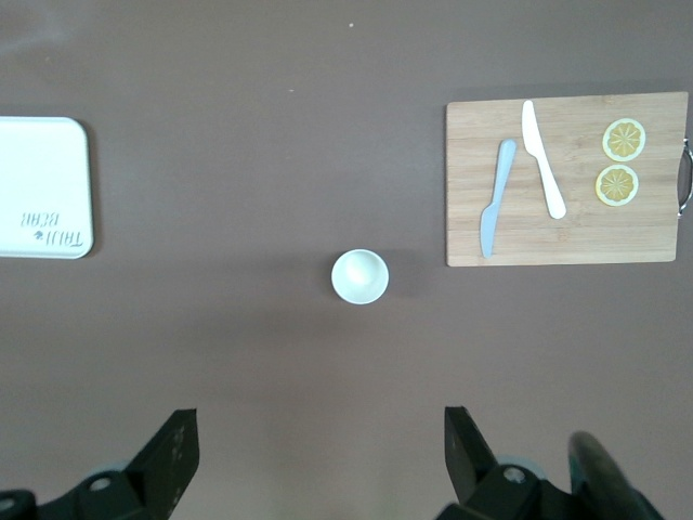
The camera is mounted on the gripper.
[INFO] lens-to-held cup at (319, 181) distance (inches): Not in this picture
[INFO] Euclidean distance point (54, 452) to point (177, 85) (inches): 26.2
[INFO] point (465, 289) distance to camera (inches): 25.5
